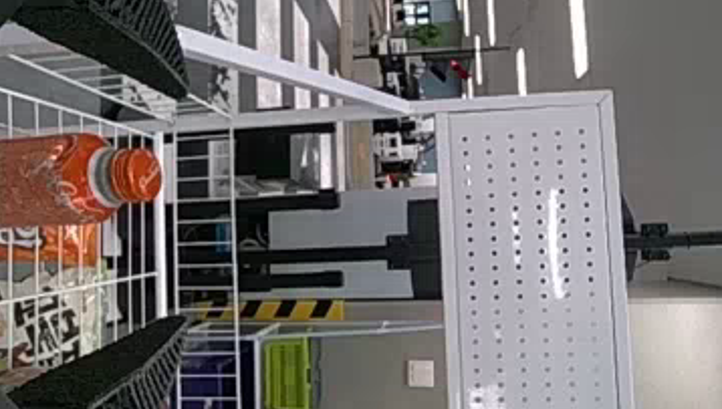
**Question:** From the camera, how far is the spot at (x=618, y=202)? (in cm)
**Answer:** Approx. 46.6 cm

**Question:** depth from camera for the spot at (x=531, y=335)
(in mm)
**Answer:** Approx. 472 mm

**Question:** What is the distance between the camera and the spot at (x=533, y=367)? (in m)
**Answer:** Approx. 0.471 m

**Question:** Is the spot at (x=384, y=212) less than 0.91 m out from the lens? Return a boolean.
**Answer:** False

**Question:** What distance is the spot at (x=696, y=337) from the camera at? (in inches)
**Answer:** Approx. 74.8 in

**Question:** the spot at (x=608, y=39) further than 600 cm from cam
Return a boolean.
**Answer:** False

